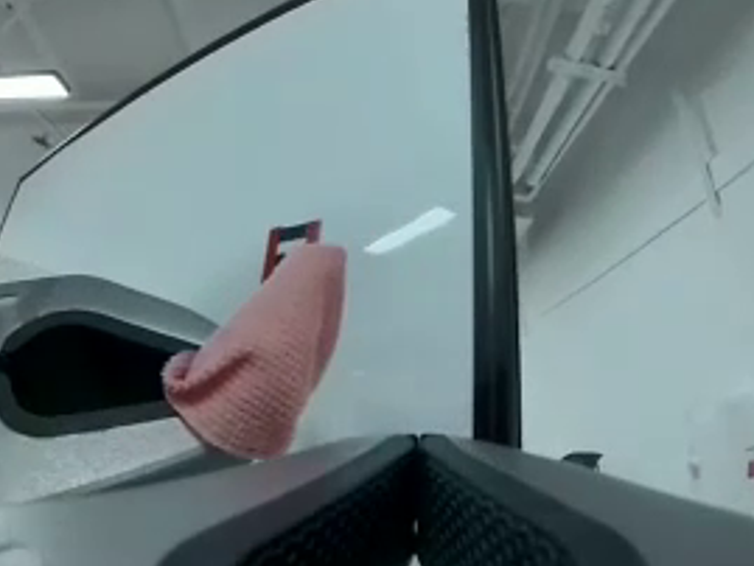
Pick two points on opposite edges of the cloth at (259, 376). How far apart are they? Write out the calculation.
Actual size ≈ 7.0 cm
Opposite edges: (195, 437), (347, 295)
Apparent size = sqrt((347 - 195)^2 + (437 - 295)^2) = 208 px
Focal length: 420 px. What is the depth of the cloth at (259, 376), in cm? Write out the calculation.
Distance = focal length * actual size / apparent size = 420 * 7.0 / 208 = 14.1 cm
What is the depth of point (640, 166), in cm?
210.4
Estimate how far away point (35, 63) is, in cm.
291.2
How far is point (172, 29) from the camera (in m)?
2.754
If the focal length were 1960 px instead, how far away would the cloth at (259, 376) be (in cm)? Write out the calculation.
Distance = focal length * actual size / apparent size = 1960 * 7.0 / 208 = 66.0 cm
